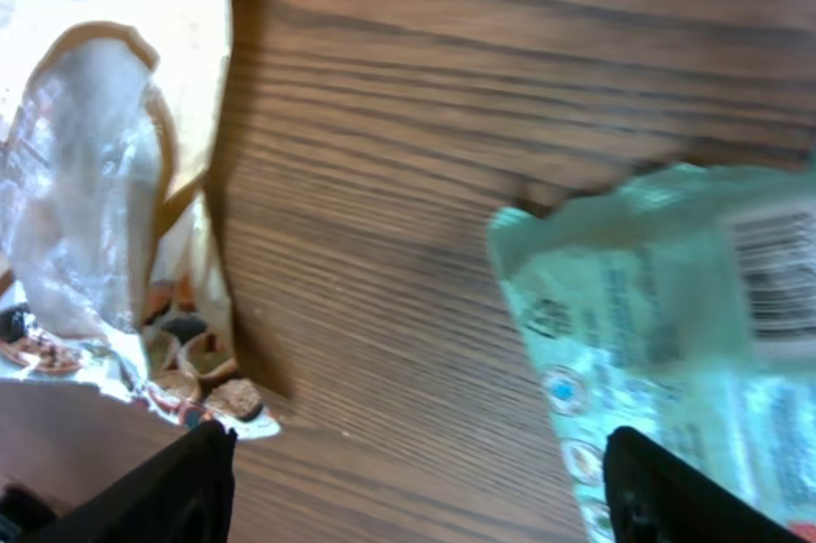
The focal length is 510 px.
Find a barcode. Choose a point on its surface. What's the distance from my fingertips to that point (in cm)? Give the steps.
Where the fingertips would meet: at (430, 450), depth ≈ 9.5 cm
Barcode: at (780, 237), depth ≈ 9.3 cm
Ahead = object depth - fingertip depth = 9.3 - 9.5 = -0.2 cm
Right of the fingertips ≈ 6.5 cm
Down from the fingertips ≈ -4.0 cm
Distance = sqrt(ahead^2 + right^2 + down^2) = sqrt((-0.2)^2 + 6.5^2 + (-4.0)^2) = 7.6 cm
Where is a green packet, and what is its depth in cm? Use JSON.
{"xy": [707, 288], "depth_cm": 10.0}
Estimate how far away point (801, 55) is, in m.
0.098
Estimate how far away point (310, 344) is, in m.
0.190
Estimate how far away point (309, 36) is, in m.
0.144
